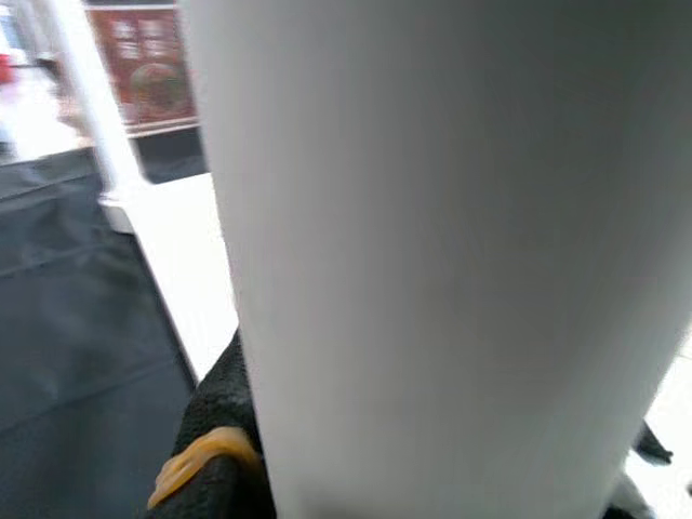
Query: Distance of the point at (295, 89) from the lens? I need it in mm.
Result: Roughly 39 millimeters from the viewpoint.
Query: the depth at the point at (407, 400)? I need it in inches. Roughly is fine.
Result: The point at (407, 400) sits about 2 inches away.
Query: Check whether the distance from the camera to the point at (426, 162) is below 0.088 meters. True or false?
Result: True.
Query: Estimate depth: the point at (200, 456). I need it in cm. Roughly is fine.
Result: Roughly 6 centimeters from the viewpoint.
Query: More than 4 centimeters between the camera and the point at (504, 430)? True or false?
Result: True.
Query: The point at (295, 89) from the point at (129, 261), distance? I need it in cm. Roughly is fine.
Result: About 35 centimeters.
